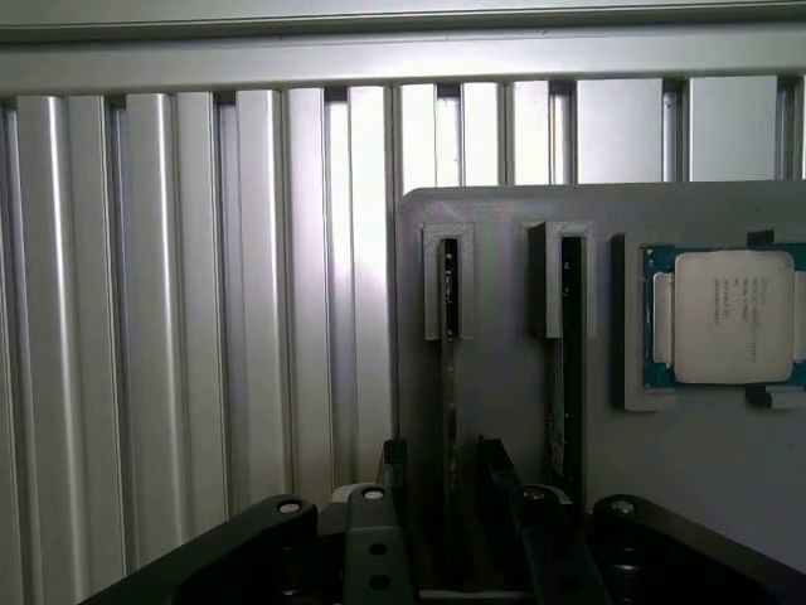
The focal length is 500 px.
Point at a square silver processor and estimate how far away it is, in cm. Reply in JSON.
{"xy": [734, 295], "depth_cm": 15.4}
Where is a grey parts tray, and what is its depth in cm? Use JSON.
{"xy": [718, 459], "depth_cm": 17.0}
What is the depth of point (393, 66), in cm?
17.2
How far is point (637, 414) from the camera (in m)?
0.169
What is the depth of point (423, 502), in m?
0.172
